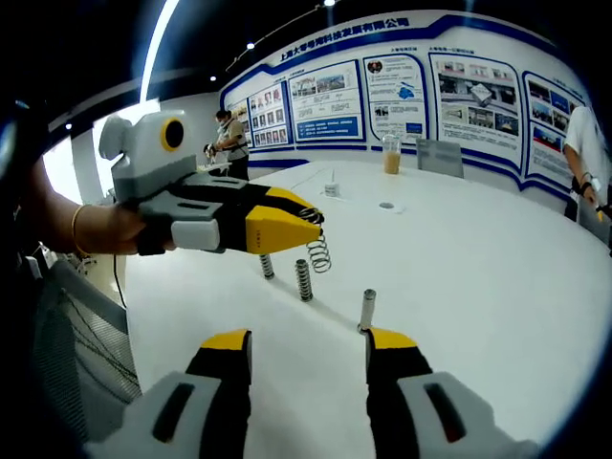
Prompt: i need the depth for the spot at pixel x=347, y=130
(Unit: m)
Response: The depth is 2.205 m.

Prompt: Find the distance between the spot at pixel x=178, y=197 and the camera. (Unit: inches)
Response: Roughly 4.9 in.

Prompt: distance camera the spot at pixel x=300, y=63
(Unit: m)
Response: That's 2.039 m.

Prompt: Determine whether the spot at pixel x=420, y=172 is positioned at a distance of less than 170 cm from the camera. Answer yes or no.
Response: Yes.

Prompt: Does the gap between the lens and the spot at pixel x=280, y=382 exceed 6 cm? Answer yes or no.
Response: Yes.

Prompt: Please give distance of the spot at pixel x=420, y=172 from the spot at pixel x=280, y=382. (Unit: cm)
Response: I get 96.7 cm.

